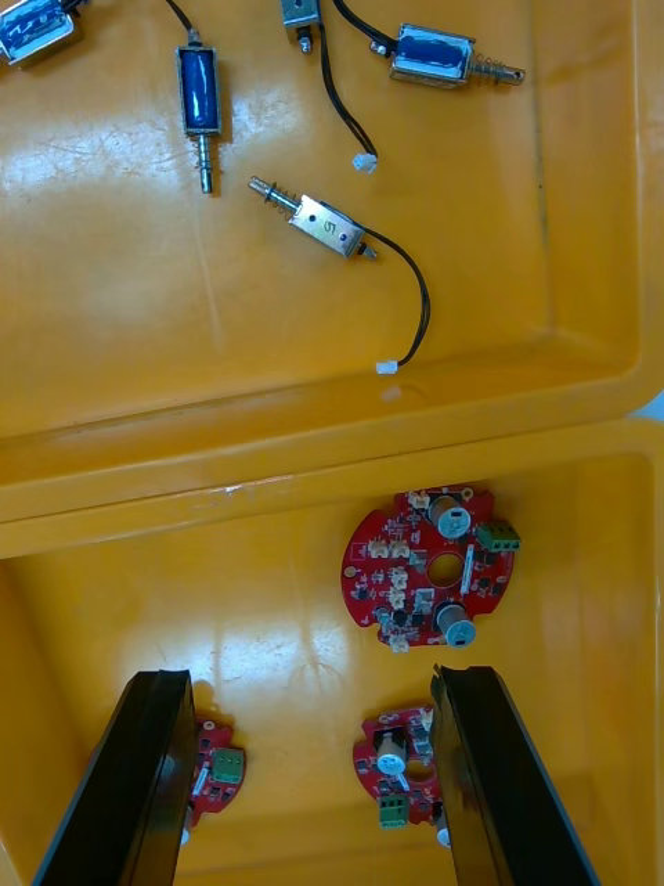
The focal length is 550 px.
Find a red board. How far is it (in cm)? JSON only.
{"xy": [204, 795], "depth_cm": 32.7}
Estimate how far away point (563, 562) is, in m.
0.286
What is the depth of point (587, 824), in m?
0.334
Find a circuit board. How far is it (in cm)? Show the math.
Location: (386, 571)
Edges: (343, 596), (482, 546)
Apparent size = √((482 - 343)² + (596 - 546)²) = 148 px
Physical size ≈ 7.5 cm
Distance = focal length · physical size / apparent size = 550 · 7.5 / 148 = 27.9 cm
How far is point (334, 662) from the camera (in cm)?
30.3
